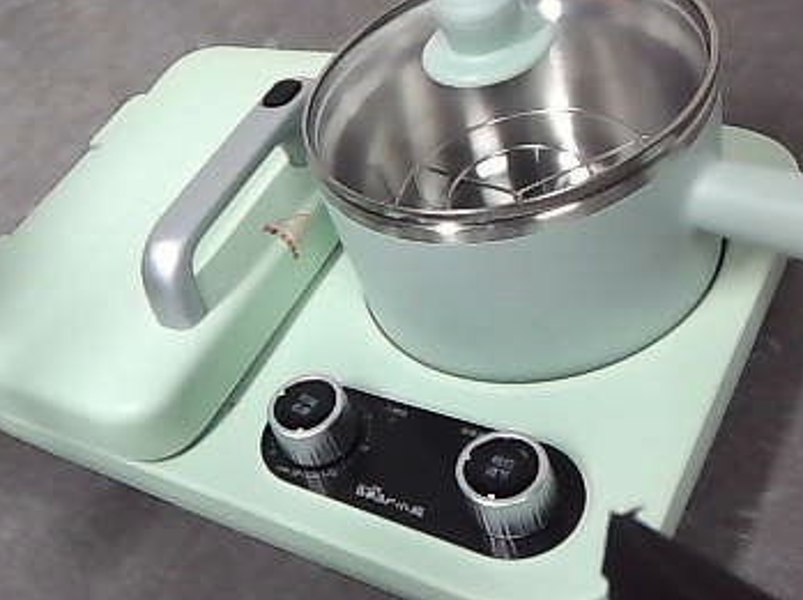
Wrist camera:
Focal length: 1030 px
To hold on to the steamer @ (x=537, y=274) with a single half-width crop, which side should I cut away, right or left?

left

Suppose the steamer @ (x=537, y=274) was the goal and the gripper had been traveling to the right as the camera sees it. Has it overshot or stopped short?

stopped short

